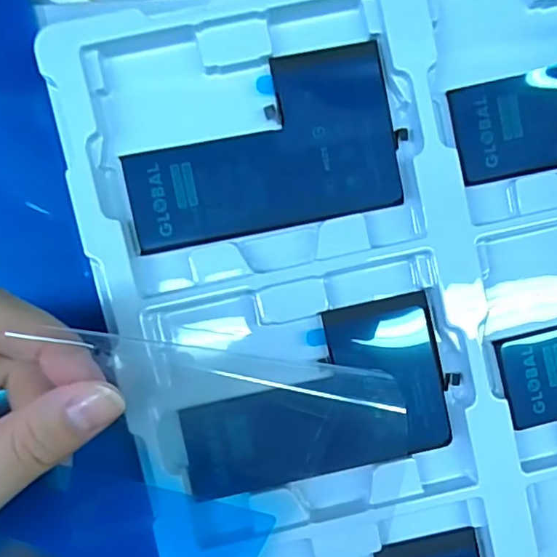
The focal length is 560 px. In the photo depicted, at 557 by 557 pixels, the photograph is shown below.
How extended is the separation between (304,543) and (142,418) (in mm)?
85

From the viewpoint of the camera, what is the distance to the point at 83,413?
16.2 cm

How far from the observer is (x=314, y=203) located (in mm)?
233

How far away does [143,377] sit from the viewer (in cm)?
22.4

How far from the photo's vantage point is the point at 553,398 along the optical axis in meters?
0.226

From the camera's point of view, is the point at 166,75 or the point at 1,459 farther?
the point at 166,75

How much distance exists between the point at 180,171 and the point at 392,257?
9.1cm

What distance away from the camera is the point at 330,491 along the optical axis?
0.233m

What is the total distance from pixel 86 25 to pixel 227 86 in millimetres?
56

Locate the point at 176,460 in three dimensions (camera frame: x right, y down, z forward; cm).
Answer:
(-4.1, 7.4, 22.4)

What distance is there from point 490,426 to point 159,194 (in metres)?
0.162

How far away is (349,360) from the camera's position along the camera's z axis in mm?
230

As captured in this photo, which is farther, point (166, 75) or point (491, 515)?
point (166, 75)

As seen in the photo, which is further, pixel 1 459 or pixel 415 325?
pixel 415 325

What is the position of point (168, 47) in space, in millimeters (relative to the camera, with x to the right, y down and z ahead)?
(-43, -90, 238)

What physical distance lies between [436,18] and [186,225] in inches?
5.08

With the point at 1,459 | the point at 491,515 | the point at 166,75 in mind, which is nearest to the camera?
the point at 1,459

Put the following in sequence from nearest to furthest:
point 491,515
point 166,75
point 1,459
point 1,459
point 491,515
point 166,75

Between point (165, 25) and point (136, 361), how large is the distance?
13.0 cm

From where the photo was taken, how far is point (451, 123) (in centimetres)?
23.9

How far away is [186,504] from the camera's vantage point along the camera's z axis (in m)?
0.221

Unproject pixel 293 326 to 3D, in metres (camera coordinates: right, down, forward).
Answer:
(0.006, 0.020, 0.230)

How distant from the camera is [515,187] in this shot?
231 millimetres
